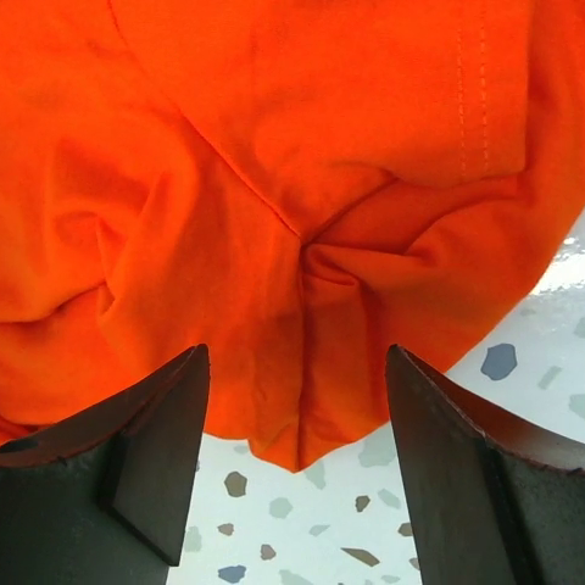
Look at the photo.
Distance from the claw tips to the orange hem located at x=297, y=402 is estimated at 3.9 centimeters.
